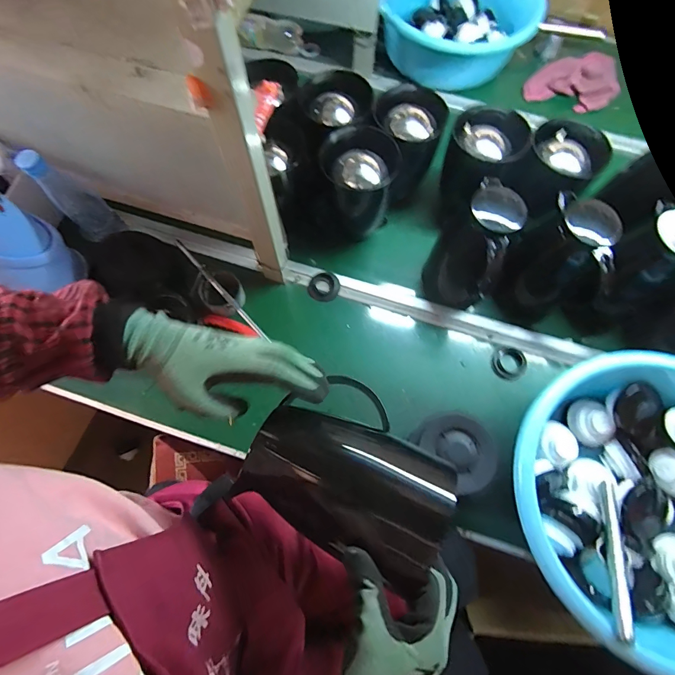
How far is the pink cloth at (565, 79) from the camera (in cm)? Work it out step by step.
Endpoints: (522, 96), (617, 76)
Real size ~ 23.3 cm
Size in the image = sqrt((617 - 522)**2 + (96 - 76)**2) = 97 px
Focal length ~ 380 px
Depth = focal length * real size / size in the image = 380 * 23.3 / 97 = 91.3 cm
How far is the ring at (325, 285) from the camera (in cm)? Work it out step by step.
Endpoints: (306, 287), (340, 287)
Real size ~ 6.6 cm
Size in the image = 340 - 306 = 34 px
Depth = focal length * real size / size in the image = 380 * 6.6 / 34 = 73.8 cm
